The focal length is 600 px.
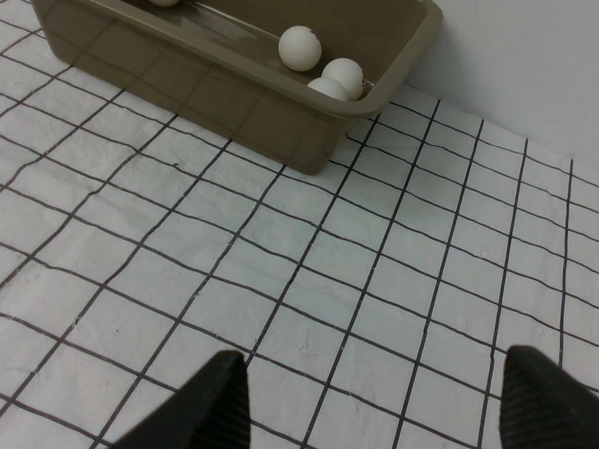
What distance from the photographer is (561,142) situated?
57.9 cm

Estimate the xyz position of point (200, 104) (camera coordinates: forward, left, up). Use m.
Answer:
(0.471, 0.075, 0.092)

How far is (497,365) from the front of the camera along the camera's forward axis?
38.7 cm

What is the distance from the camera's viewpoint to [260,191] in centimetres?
45.8

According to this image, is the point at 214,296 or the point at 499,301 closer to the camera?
the point at 214,296

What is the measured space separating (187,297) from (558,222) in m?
0.325

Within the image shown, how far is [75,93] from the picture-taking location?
49.1 cm

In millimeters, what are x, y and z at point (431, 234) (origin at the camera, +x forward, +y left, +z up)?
(463, -103, -7)

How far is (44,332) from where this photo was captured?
344mm

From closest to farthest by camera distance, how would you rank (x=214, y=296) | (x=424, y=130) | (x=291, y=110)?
(x=214, y=296), (x=291, y=110), (x=424, y=130)

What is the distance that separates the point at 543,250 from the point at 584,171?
0.144m

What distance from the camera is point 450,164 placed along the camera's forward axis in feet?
1.751

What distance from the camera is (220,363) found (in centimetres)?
10.8

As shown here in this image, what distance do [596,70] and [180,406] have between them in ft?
1.786

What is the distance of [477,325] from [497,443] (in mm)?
85

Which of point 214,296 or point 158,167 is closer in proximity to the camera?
point 214,296

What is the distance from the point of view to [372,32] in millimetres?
570

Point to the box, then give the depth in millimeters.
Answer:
[239,100], 445 millimeters
